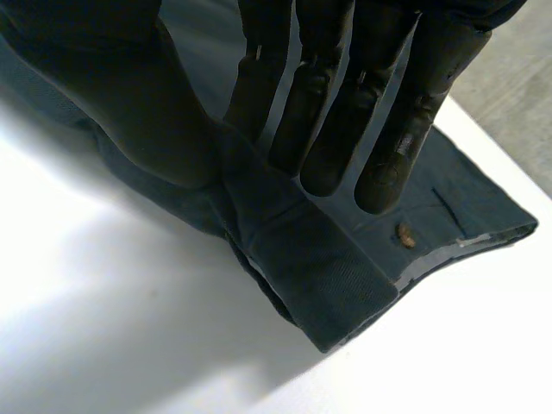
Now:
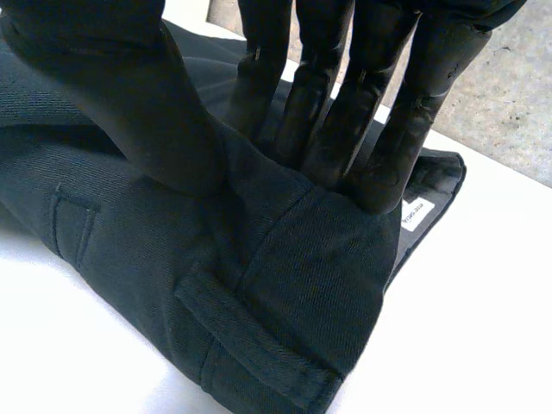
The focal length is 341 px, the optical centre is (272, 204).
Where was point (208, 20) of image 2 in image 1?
out of view
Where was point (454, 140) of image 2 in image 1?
[528, 174]
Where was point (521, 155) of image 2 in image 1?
out of view
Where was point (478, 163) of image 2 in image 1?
[541, 204]
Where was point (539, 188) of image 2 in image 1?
out of view
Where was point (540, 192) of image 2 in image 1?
out of view
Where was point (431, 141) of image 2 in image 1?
[504, 168]
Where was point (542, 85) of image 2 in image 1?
out of view
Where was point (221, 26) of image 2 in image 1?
out of view
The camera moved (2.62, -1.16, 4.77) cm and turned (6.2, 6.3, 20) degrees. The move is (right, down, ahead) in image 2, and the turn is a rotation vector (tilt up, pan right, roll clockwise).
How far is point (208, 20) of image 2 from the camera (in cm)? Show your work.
In image 1: out of view, so can't triangulate
Depth ≈ 93.2 cm
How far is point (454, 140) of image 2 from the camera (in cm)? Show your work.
In image 1: (528, 174)
Lens distortion: small
Corrected for the turn = (528, 174) rotated by (-6.2, -6.3, -20) degrees = (454, 139)
Shift in y = 139 − 140 = -1 px, too small to triangulate
Depth ≈ 64.7 cm
